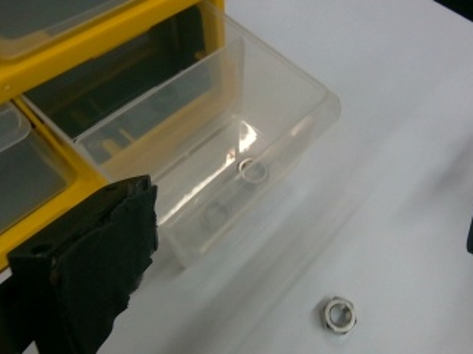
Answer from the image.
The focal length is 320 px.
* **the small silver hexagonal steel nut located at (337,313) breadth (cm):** 2
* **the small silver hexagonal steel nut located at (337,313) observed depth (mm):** 217
